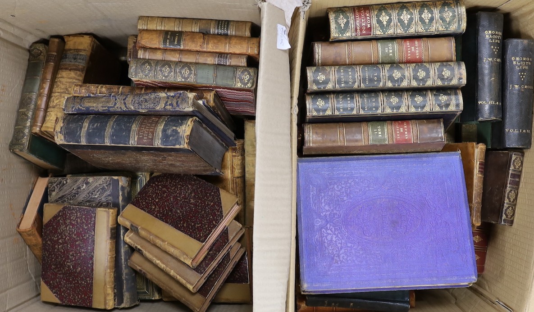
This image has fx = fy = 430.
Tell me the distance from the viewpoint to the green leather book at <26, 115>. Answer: 66.4 cm.
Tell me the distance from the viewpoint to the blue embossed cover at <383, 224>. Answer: 62.8 cm.
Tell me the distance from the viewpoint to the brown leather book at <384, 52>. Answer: 60.1 cm.
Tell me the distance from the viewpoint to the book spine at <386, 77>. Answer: 58.9 cm.
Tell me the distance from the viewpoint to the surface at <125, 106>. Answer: 58.3 cm.
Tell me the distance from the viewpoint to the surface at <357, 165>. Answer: 63.5 cm.
